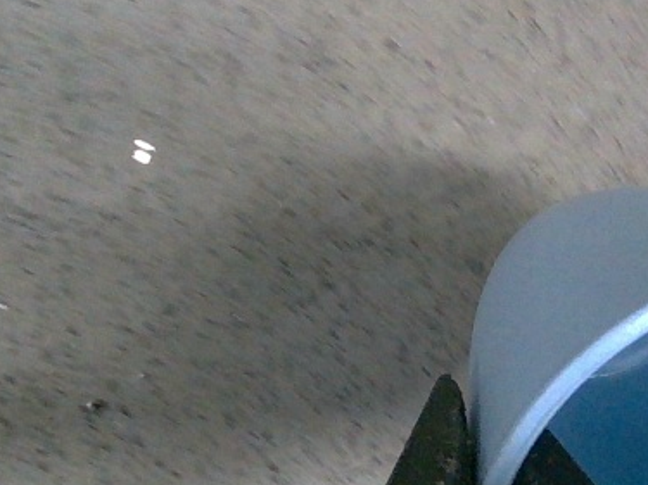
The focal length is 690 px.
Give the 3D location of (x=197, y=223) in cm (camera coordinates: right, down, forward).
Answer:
(-3.6, -0.5, 20.3)

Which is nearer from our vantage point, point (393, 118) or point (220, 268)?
point (220, 268)

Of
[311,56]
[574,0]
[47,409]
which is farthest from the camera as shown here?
[574,0]

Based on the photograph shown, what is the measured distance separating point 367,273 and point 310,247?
19mm

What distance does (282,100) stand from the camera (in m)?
0.21

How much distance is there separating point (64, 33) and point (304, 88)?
0.07 meters

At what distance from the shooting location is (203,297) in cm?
20.0

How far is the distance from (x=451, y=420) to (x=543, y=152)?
17.1cm

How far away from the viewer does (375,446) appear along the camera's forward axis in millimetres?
203

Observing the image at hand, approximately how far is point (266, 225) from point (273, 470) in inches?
2.79

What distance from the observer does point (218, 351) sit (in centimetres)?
19.8

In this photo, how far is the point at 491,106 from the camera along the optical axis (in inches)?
9.16

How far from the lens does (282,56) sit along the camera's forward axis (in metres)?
0.22

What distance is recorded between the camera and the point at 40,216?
0.635 ft

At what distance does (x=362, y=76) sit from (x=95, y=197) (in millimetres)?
89

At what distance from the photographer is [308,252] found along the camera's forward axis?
0.686ft

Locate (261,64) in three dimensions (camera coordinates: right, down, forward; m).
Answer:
(-0.018, -0.054, 0.216)

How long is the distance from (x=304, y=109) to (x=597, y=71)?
0.365 ft

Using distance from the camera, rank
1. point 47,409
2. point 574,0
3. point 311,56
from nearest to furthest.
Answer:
point 47,409 < point 311,56 < point 574,0

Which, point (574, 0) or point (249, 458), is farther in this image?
point (574, 0)

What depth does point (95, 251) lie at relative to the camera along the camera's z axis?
19.5 centimetres

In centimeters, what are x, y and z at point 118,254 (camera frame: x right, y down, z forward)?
(-5.6, 0.4, 19.6)
